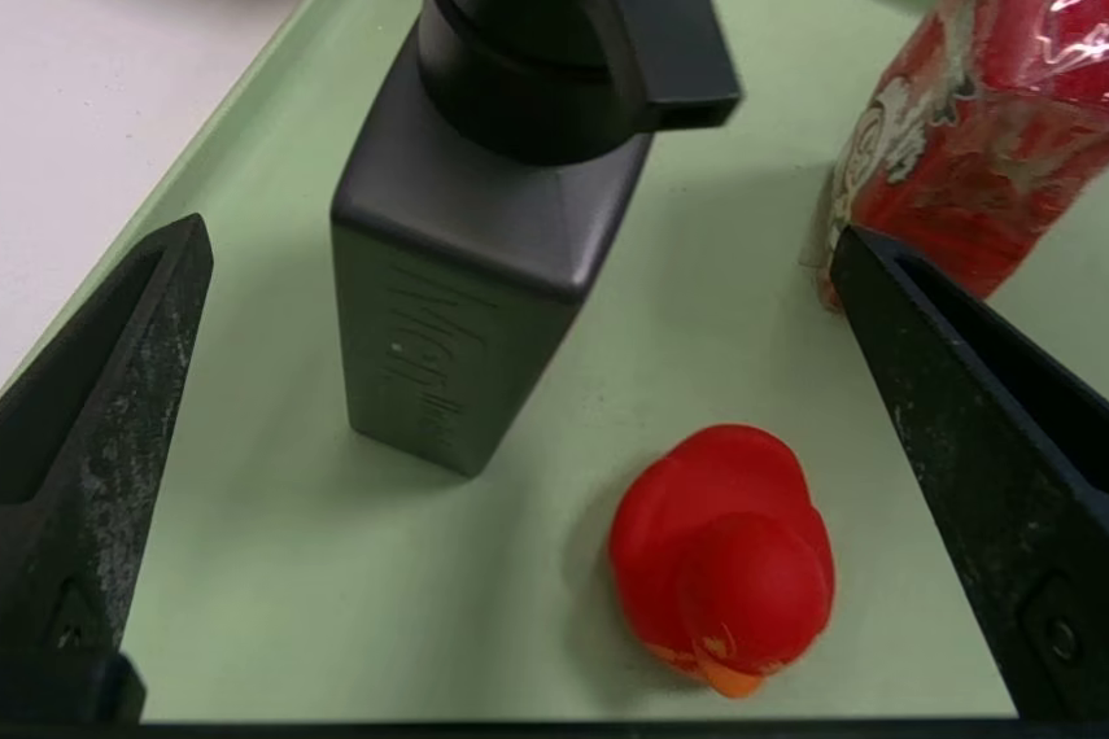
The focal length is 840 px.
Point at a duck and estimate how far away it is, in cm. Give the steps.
Location: (725, 556)
Edge pixels: (653, 462), (796, 658)
Apparent size = √((796 - 653)² + (658 - 462)²) = 243 px
Real size ≈ 4.4 cm
Depth = focal length × real size / apparent size = 840 × 4.4 / 243 = 15.2 cm
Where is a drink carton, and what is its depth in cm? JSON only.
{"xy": [1027, 90], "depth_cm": 13.6}
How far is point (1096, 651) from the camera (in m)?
0.073
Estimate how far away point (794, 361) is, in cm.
20.6
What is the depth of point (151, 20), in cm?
23.8
